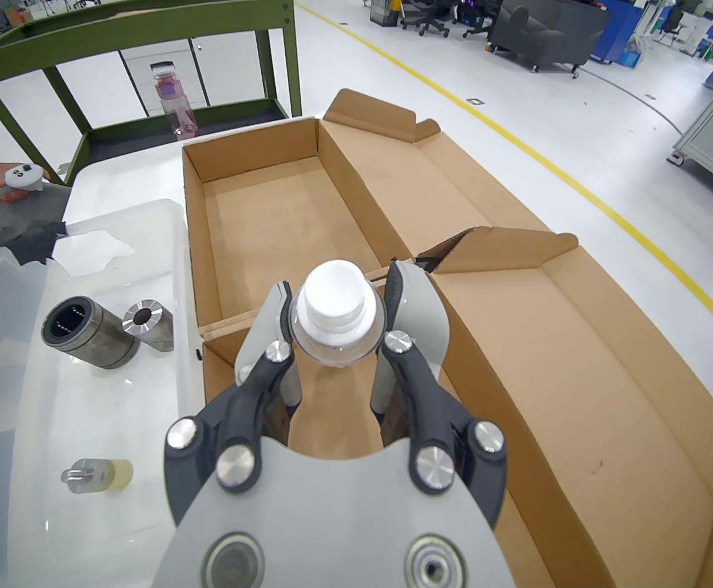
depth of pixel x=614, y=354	28.9 centimeters
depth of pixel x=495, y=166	154.1 centimeters
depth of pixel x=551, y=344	25.7 centimeters
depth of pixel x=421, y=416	6.8 centimeters
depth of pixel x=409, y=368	8.1 centimeters
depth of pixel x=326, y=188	42.9 centimeters
